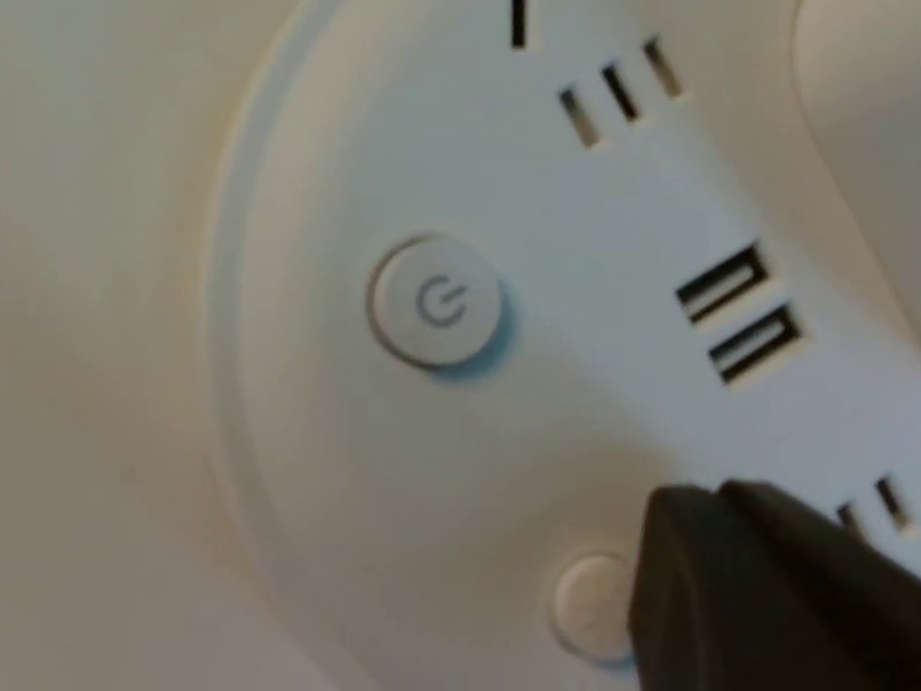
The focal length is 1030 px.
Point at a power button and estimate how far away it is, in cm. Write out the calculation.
Location: (436, 303)
Edges: (376, 276), (497, 328)
Apparent size = √((497 - 376)² + (328 - 276)²) = 132 px
Actual size ≈ 1.5 cm
Distance from the camera = focal length · actual size / apparent size = 1030 · 1.5 / 132 = 11.7 cm
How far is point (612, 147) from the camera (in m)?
0.122
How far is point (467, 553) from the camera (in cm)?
11.8
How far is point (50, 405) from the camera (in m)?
0.140
